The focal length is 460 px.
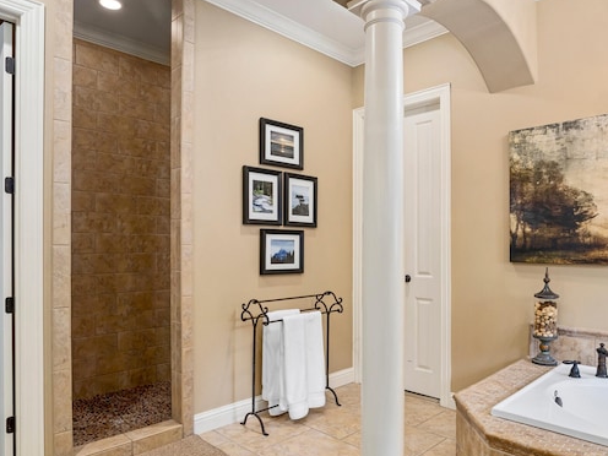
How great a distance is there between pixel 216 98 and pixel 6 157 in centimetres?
126

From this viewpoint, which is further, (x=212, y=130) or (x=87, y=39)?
(x=87, y=39)

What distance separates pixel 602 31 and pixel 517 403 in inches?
88.5

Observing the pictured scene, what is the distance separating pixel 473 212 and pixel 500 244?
1.00ft

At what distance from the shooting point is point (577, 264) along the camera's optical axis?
268 centimetres

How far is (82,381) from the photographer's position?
3499 mm

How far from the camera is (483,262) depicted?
315 centimetres

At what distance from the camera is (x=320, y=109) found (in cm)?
383

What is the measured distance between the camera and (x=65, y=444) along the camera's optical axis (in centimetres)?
239

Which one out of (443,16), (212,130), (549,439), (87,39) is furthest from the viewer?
(87,39)

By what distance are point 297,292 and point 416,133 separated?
1606 millimetres

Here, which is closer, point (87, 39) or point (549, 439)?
point (549, 439)

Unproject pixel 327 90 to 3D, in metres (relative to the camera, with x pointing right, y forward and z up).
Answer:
(0.21, 3.90, 1.16)

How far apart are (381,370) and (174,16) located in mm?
2526

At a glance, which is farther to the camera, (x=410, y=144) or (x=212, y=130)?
(x=410, y=144)

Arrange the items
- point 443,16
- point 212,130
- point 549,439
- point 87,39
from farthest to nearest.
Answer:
1. point 87,39
2. point 212,130
3. point 443,16
4. point 549,439

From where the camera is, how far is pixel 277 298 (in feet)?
11.3

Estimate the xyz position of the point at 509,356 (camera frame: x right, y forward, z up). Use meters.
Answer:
(1.40, 2.98, -0.88)

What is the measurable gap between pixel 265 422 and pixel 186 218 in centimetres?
149

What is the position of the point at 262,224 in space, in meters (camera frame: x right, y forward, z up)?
(-0.29, 3.35, 0.02)

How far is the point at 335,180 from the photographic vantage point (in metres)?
3.91

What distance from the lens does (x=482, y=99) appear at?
3.19 meters

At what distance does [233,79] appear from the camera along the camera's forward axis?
3231 mm
